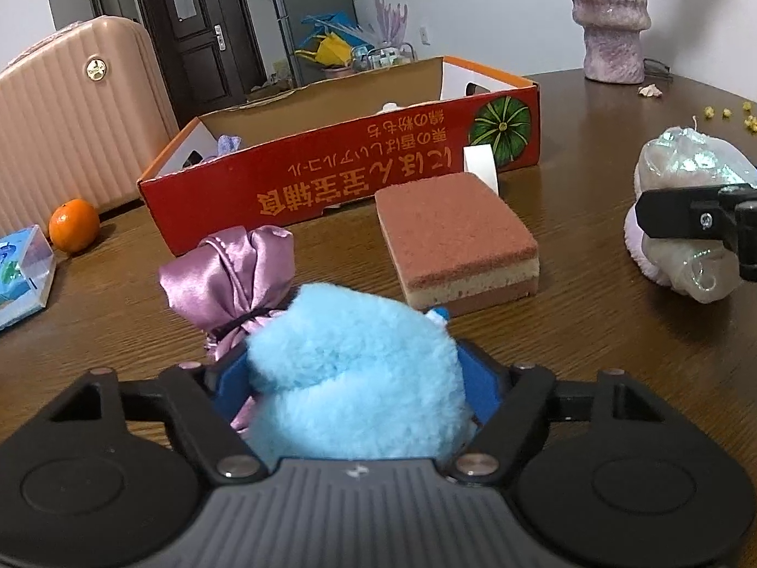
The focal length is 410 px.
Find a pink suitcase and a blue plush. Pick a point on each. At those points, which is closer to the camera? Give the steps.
Pink suitcase: at (77, 116), depth ≈ 36.9 cm
Blue plush: at (354, 375), depth ≈ 12.2 cm
Depths: 12.2 < 36.9
Answer: blue plush
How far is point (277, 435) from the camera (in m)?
0.113
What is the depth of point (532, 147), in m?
0.315
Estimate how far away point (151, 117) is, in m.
0.415
